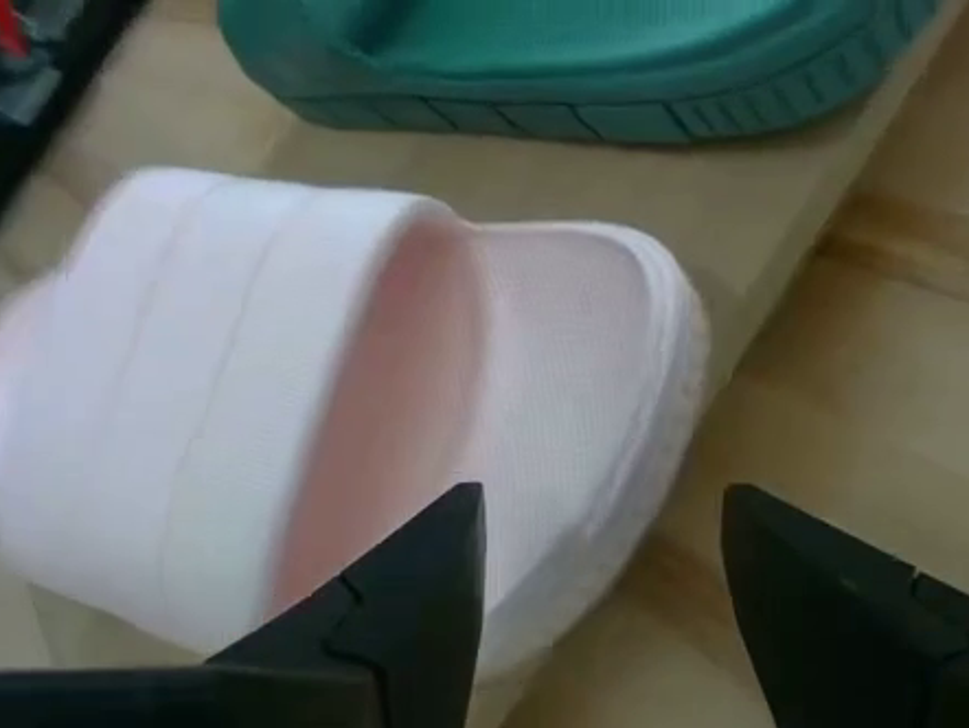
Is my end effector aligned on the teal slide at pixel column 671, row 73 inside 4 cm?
No
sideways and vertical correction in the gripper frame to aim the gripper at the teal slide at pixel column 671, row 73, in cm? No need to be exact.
Right by 1 cm, up by 6 cm
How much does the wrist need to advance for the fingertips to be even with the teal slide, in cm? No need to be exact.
5 cm
